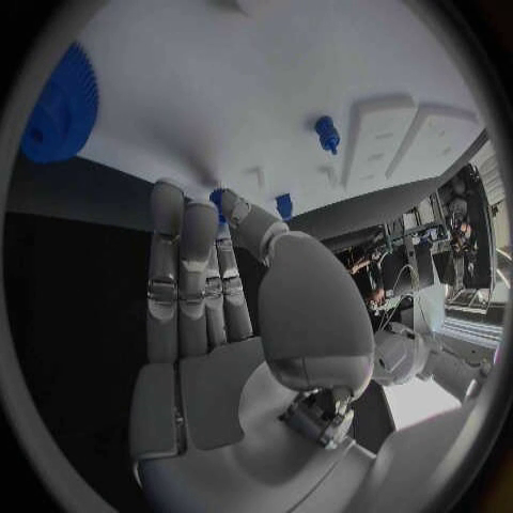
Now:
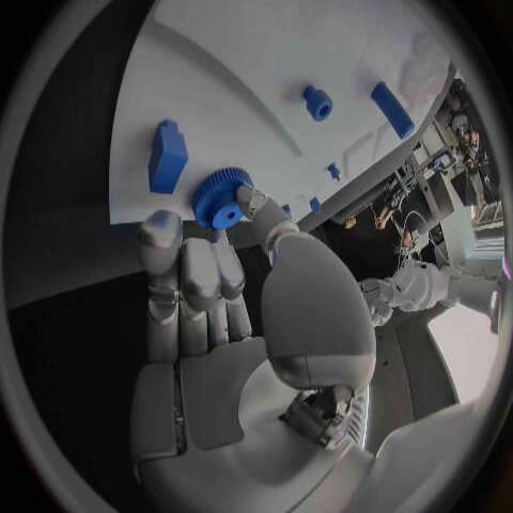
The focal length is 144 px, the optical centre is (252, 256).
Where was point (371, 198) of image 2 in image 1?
[352, 242]
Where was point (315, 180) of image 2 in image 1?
[287, 144]
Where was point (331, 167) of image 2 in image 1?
[324, 123]
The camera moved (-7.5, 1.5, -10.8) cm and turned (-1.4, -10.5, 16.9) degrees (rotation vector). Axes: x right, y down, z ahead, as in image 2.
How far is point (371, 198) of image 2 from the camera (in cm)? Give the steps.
In image 1: (352, 242)
Lens distortion: too large to triangulate
Depth by eye ≈ 101.0 cm
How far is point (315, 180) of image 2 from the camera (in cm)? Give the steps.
In image 1: (287, 144)
Lens distortion: too large to triangulate
Depth by eye ≈ 20.0 cm
